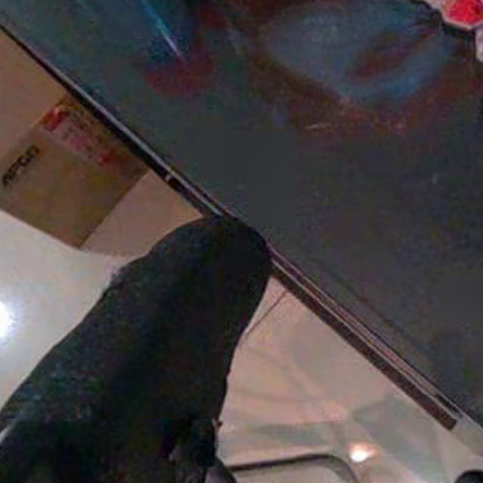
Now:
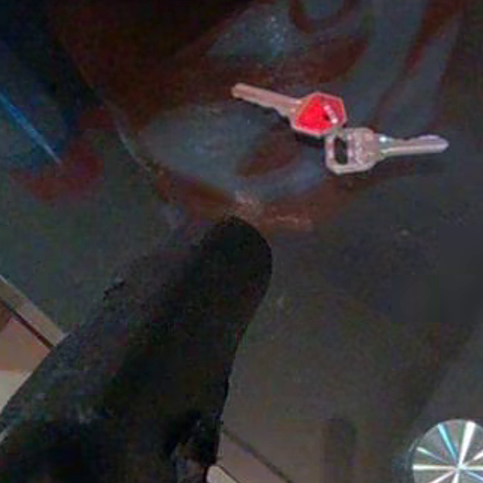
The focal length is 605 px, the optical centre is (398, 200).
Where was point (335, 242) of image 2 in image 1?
[479, 133]
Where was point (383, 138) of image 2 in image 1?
out of view
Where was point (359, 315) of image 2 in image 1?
out of view
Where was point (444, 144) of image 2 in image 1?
out of view
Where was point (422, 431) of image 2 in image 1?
out of view
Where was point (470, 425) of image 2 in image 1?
out of view
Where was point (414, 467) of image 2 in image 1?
out of view
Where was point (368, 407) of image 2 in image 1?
out of view
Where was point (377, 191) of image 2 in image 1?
out of view
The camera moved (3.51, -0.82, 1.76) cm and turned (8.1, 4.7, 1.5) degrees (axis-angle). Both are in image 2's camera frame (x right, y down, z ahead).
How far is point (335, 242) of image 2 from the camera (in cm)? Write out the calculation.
In image 1: (479, 133)
Lens distortion: small
Corrected for the turn = (479, 133) rotated by (-8.1, -4.7, -1.5) degrees = (428, 218)
Disparity in x = 428 - 335 = 93 px
Pixels from centre = 428 - 398 = 30 px
Depth = (focal length · move right - pixels from centre · move ahead) / disparity = (605 · 3.51 - 30 · 1.76) / 93 = (2123.55 - 52.8) / 93 = 2070.75 / 93 = 22.3 cm
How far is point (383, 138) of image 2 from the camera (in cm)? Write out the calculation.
In image 1: out of view, so can't triangulate
Depth by eye ≈ 23.5 cm
